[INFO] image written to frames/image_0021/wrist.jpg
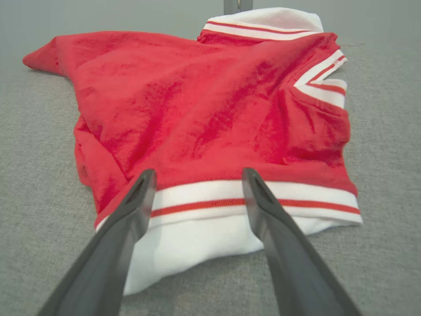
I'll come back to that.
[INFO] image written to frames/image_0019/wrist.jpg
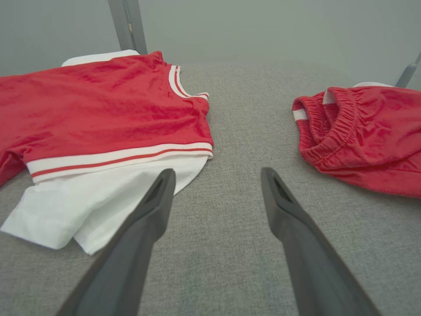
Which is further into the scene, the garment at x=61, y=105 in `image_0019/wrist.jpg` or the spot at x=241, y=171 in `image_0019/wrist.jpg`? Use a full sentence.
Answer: Comparing how far the garment at x=61, y=105 in `image_0019/wrist.jpg` and the spot at x=241, y=171 in `image_0019/wrist.jpg` are from the camera, the farther is the garment at x=61, y=105 in `image_0019/wrist.jpg`.
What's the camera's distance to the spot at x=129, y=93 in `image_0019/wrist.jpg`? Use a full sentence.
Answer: The image puts the spot at x=129, y=93 in `image_0019/wrist.jpg` at a depth of 0.277 meters.
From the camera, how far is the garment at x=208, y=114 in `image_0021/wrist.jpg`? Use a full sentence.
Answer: By my estimate, the garment at x=208, y=114 in `image_0021/wrist.jpg` is 0.158 meters from the camera.
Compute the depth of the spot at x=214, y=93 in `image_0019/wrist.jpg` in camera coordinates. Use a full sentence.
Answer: The distance between the lens and the spot at x=214, y=93 in `image_0019/wrist.jpg` is 0.303 meters.
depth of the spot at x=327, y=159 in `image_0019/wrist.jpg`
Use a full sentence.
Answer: The distance from the camera to the spot at x=327, y=159 in `image_0019/wrist.jpg` comes out to 0.188 meters.
